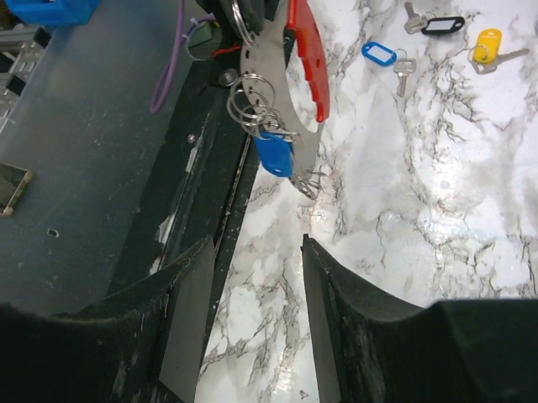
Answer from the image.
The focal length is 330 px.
If you read the image row by row starting at the bottom edge, which of the blue tag at x=275, y=151 or the thin silvery key at x=481, y=67 comes up first? the blue tag
Dragging a cursor across the photo from the left edge to the right edge, which would it pass first, the blue tag at x=275, y=151 or the thin silvery key at x=481, y=67? the blue tag
Which is nearer the right edge of the frame, the blue tag at x=275, y=151 or the thin silvery key at x=481, y=67? the thin silvery key
